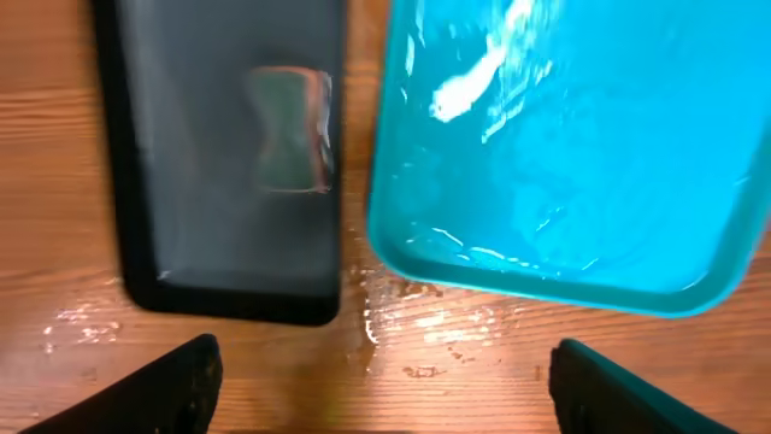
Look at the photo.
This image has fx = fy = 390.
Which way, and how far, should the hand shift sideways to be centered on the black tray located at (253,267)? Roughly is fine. left: 12 centimetres
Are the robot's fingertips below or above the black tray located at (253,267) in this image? below
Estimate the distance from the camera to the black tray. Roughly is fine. about 35 centimetres
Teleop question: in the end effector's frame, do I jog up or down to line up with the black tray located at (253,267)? down
